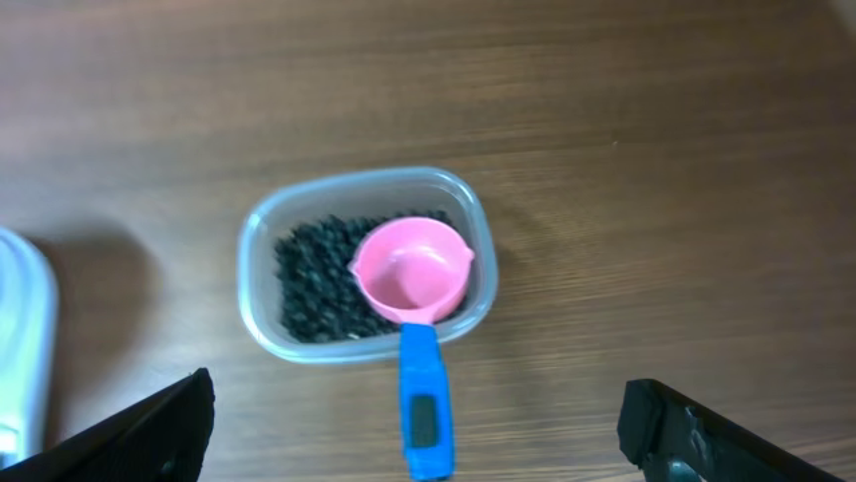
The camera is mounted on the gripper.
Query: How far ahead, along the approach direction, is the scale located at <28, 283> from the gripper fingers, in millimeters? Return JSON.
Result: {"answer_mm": 206}
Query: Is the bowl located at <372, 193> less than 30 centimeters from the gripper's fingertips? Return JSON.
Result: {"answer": true}
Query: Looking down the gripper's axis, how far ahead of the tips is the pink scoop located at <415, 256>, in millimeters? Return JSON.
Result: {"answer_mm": 208}
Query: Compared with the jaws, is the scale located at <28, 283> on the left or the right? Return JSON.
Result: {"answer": "left"}
